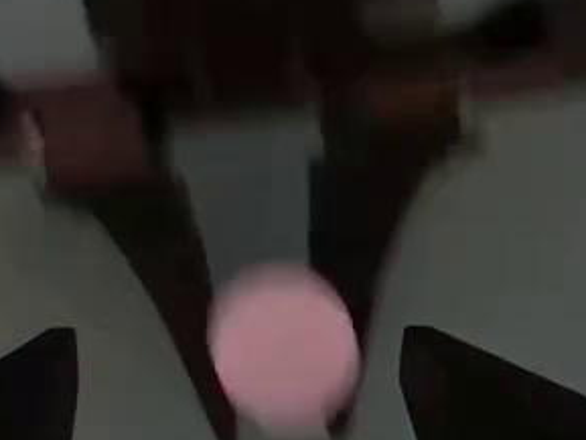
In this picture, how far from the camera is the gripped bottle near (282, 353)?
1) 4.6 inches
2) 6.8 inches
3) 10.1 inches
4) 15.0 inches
1
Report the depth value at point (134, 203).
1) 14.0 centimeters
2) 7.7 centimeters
1
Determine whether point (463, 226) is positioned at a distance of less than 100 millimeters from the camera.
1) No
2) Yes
1
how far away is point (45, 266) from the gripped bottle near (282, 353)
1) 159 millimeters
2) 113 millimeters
2
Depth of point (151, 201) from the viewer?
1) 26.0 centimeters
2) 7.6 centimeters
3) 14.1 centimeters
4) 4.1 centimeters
3
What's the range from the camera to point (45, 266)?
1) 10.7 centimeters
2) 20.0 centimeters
2
